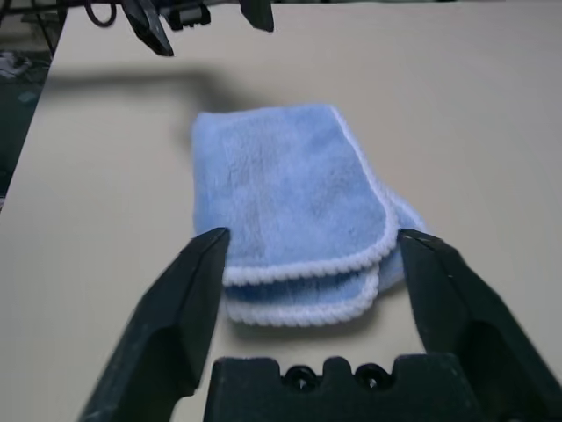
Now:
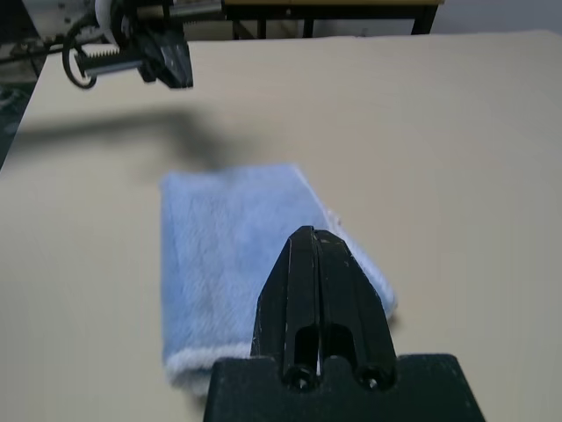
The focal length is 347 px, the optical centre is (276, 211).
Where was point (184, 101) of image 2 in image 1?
[206, 60]
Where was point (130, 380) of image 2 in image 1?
hidden
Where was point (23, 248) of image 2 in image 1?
[59, 188]
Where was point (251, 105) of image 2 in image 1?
[273, 68]
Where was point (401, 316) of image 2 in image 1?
hidden
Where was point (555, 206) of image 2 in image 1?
out of view
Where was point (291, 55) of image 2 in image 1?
[311, 22]
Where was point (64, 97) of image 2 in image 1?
[85, 48]
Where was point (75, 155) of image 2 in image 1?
[101, 104]
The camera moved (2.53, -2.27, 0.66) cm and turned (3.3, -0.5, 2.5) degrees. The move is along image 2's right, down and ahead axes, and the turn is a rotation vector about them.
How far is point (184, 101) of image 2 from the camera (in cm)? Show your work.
Same point in image 1: (206, 60)
Lens distortion: small
Corrected for the turn = (206, 60) rotated by (-3.3, 0.5, -2.5) degrees = (205, 86)
Parallax in x = 205 - 184 = 21 px
Pixels from centre = 205 - 276 = -71 px
Depth = (focal length * move right - pixels from centre * move ahead) / parallax = (347 * 2.53 - (-71) * 0.66) / 21 = (877.91 - (-46.86)) / 21 = 924.77 / 21 = 44.0 cm
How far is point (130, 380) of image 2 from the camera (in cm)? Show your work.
Same point in image 1: hidden, so can't triangulate
Depth by eye: about 19.2 cm
